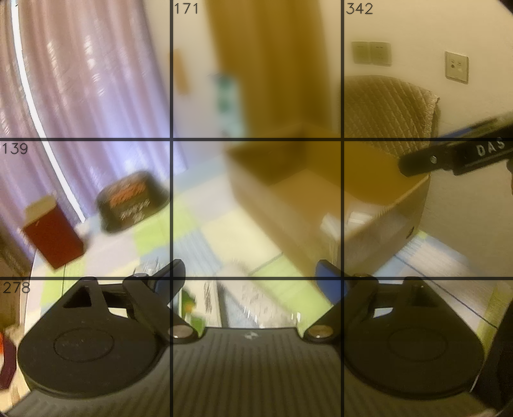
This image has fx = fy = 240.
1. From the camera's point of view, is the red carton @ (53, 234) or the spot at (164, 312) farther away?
the red carton @ (53, 234)
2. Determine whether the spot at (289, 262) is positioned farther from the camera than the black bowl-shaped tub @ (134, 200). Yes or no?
no
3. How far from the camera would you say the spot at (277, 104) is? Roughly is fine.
about 0.81 m
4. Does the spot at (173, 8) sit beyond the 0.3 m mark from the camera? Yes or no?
yes
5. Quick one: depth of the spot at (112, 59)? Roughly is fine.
about 1.01 m
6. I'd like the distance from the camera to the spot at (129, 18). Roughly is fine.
about 0.92 m
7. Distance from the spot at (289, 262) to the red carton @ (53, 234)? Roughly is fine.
about 0.51 m
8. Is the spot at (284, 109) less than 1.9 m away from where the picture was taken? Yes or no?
yes
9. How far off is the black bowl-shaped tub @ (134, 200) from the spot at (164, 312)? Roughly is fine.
about 0.52 m
